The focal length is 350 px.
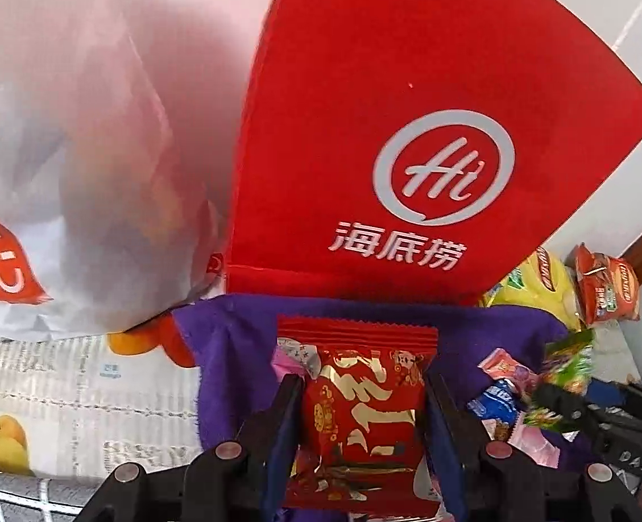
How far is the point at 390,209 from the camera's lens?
0.674ft

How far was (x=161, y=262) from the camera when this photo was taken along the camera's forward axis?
0.206 m

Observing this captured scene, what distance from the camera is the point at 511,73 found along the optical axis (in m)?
0.132

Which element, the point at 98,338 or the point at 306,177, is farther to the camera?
the point at 98,338

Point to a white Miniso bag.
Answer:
(27, 156)

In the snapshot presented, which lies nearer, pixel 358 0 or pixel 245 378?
pixel 358 0

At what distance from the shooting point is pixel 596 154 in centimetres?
16.3

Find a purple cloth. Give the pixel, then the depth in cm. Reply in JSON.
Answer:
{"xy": [237, 355], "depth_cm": 22.0}

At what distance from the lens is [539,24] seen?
0.357ft

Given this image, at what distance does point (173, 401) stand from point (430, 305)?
0.213 m

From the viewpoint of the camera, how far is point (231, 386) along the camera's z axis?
20.0 centimetres

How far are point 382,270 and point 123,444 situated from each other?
0.219 meters

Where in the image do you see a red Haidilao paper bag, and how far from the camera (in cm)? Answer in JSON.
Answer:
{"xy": [425, 99], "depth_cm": 14.7}

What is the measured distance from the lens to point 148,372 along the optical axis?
0.216 metres

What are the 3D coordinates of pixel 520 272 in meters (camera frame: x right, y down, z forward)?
(0.211, 0.008, 0.330)

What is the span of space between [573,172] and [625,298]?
0.430 meters

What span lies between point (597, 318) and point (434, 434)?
1.609ft

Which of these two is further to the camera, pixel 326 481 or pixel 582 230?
pixel 582 230

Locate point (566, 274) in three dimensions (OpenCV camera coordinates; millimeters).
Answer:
(320, 11, 377)

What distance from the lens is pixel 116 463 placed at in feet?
0.548
